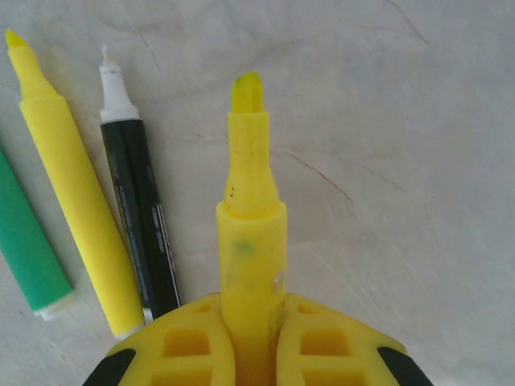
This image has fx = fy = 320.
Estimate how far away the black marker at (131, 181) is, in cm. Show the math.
True size ≈ 1.3 cm
Endpoints: (115, 185), (153, 177)
Size in pixels = √((153 − 115)² + (185 − 177)²) = 39 px
Depth = focal length × true size / size in pixels = 320 × 1.3 / 39 = 10.7 cm
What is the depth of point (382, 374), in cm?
5.4
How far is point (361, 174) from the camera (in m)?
0.108
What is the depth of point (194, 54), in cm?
11.2
